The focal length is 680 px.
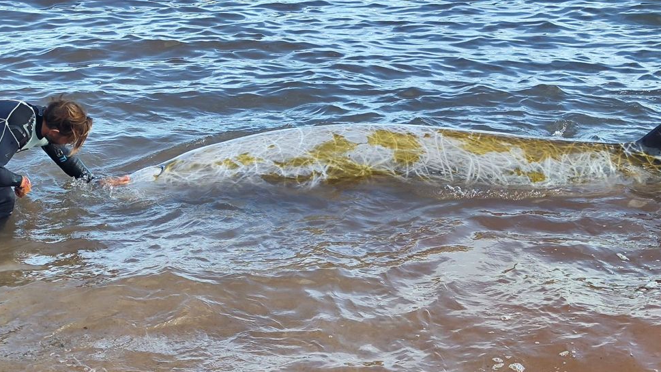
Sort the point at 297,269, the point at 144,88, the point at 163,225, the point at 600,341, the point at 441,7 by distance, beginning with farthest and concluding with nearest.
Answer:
the point at 441,7, the point at 144,88, the point at 163,225, the point at 297,269, the point at 600,341

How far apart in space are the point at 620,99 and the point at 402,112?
9.77 feet

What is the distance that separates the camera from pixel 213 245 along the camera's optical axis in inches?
188

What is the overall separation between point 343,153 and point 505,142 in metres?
1.48

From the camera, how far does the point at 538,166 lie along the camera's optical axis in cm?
596

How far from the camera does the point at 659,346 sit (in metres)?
3.41

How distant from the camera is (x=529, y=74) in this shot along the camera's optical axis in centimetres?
1013

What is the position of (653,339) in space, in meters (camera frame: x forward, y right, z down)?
(3.47, 1.64, 0.78)

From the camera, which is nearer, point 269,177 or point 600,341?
point 600,341

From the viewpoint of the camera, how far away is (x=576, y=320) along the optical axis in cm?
364

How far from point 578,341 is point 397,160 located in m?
2.76

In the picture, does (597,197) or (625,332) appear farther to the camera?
(597,197)

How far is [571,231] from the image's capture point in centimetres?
498

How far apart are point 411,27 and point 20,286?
10.1 metres

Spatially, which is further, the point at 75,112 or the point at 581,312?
the point at 75,112

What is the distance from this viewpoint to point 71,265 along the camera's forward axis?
4.45 metres

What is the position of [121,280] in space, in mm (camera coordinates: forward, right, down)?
(4139, -1267, 570)

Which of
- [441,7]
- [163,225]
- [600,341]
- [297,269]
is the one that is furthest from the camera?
[441,7]

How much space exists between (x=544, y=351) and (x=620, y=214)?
2358 millimetres

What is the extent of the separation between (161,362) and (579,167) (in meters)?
4.16

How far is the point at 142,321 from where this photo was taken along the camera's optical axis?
3626 millimetres

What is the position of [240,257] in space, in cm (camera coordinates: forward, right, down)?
(453, -60, 47)

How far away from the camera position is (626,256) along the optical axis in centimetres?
451
